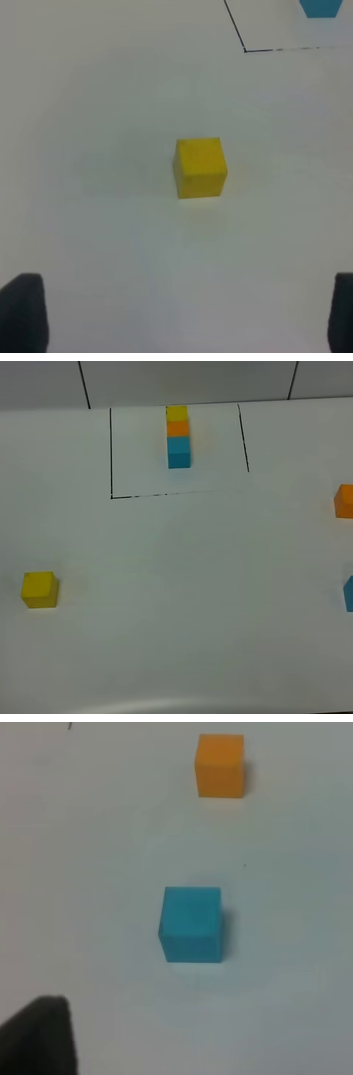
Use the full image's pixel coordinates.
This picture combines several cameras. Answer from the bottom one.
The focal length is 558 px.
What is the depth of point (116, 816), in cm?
49.8
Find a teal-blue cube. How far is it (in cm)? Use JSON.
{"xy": [191, 923], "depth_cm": 37.5}
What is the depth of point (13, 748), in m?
0.558
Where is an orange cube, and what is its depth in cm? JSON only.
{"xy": [221, 766], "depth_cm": 47.5}
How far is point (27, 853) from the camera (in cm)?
47.2
